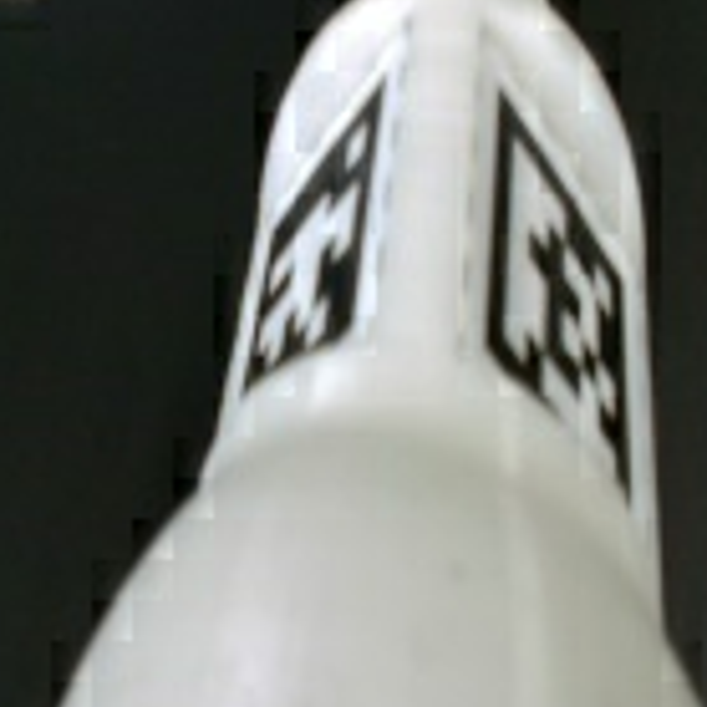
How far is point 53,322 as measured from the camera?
12.5cm

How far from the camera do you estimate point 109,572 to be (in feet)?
0.367

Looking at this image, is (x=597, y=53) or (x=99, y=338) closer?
(x=99, y=338)

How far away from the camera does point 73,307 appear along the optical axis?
12.6cm

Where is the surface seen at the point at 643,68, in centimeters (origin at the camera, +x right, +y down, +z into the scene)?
(5.1, -2.8, 14.6)

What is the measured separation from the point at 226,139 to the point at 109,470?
0.130ft

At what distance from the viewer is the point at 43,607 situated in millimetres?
110

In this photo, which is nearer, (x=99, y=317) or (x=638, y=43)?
(x=99, y=317)

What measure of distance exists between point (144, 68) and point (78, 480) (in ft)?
0.156

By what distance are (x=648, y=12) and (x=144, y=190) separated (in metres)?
0.093

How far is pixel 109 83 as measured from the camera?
14.1 cm

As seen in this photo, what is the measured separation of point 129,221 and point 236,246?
0.060 feet

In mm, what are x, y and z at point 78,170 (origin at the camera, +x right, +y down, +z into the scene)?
(-47, -18, 135)

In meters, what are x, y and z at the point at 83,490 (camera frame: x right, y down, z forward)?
(-0.039, 0.011, 0.116)

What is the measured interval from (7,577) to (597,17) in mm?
114

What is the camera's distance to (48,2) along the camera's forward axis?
0.147 meters

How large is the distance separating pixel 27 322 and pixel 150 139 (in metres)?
0.027

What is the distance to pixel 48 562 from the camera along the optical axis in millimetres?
112

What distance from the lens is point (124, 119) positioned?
139 mm

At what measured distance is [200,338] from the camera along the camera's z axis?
12.5 centimetres
